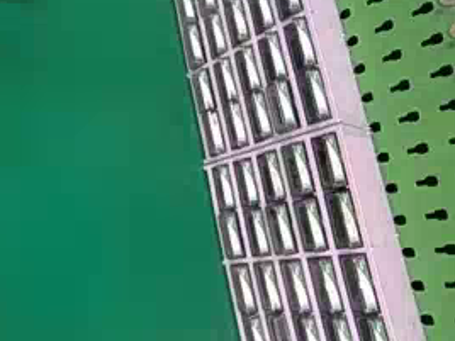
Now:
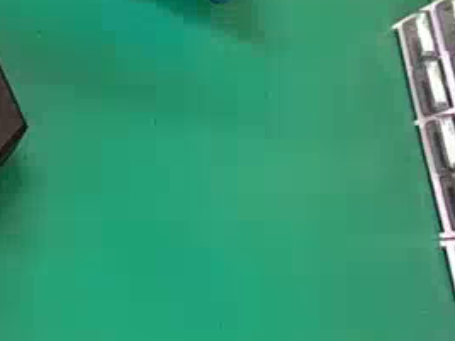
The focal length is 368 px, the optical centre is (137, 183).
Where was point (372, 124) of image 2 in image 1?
[147, 77]
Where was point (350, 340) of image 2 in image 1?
[120, 242]
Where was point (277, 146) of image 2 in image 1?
[51, 97]
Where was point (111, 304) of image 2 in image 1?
out of view
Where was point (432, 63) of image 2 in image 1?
[192, 27]
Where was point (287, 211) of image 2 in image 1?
[61, 148]
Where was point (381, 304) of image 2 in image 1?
[149, 215]
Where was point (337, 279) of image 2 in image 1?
[108, 198]
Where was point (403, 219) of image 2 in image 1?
[172, 151]
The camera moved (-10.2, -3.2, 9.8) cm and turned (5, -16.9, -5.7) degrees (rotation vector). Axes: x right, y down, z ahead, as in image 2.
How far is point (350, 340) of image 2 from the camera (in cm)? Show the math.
In image 1: (120, 242)
Lens distortion: small
Corrected for the turn = (120, 242) rotated by (-5, 16.9, 5.7) degrees = (223, 281)
Parallax in x = 223 - 350 = -127 px
Pixels from centre = 223 - 137 = 86 px
Depth = (focal length · move right - pixels from centre · move ahead) / parallax = (368 · (-10.2) - 86 · 9.8) / (-127) = (-3753.6 - 842.8) / (-127) = -4596.4 / (-127) = 36.2 cm
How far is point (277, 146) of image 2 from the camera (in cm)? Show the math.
In image 1: (51, 97)
Lens distortion: small
Corrected for the turn = (51, 97) rotated by (-5, 16.9, 5.7) degrees = (169, 129)
Parallax in x = 169 - 277 = -108 px
Pixels from centre = 169 - 137 = 32 px
Depth = (focal length · move right - pixels from centre · move ahead) / parallax = (368 · (-10.2) - 32 · 9.8) / (-108) = (-3753.6 - 313.6) / (-108) = -4067.2 / (-108) = 37.7 cm
